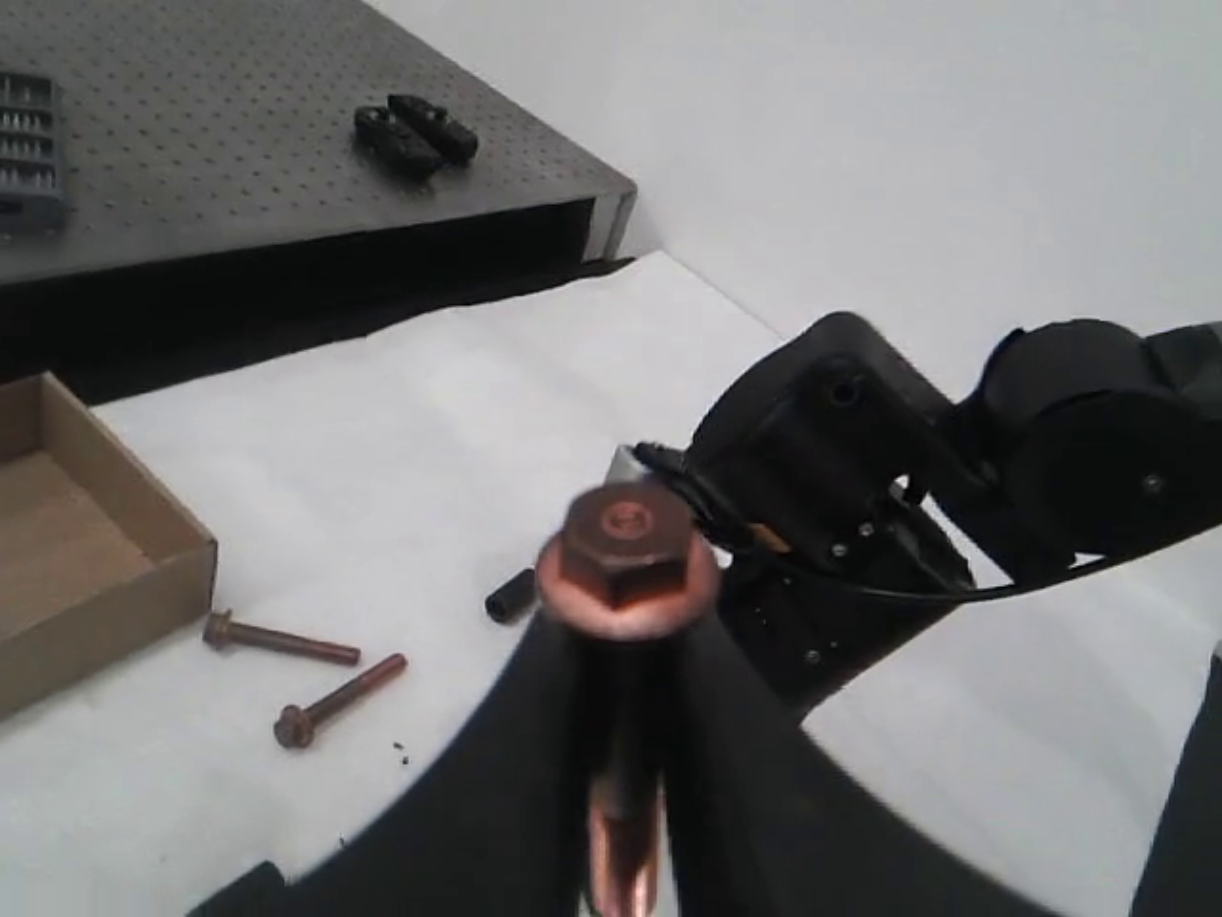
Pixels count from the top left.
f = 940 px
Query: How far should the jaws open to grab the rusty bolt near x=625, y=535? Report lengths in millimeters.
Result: approx. 13 millimeters
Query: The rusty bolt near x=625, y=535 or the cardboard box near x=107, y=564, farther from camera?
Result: the cardboard box
